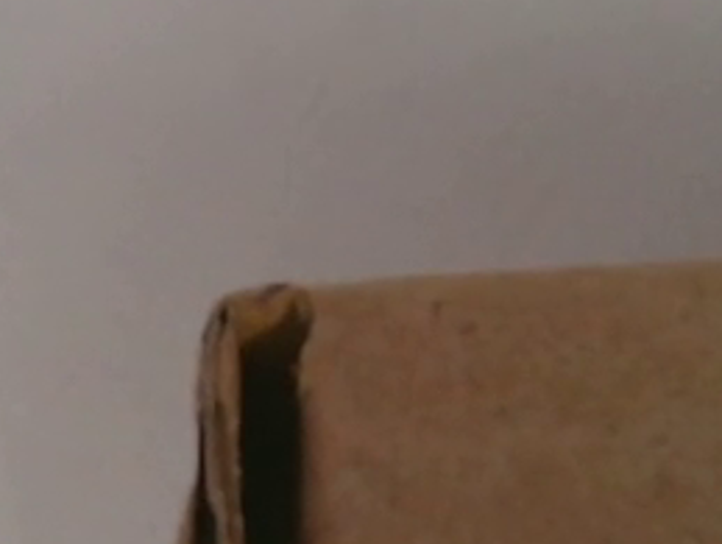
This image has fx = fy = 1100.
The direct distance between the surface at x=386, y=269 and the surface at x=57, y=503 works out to six centimetres.
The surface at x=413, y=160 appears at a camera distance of fourteen centimetres.
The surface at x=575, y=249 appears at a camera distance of fourteen centimetres.
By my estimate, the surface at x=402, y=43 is thirteen centimetres from the camera.
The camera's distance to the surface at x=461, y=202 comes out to fourteen centimetres.
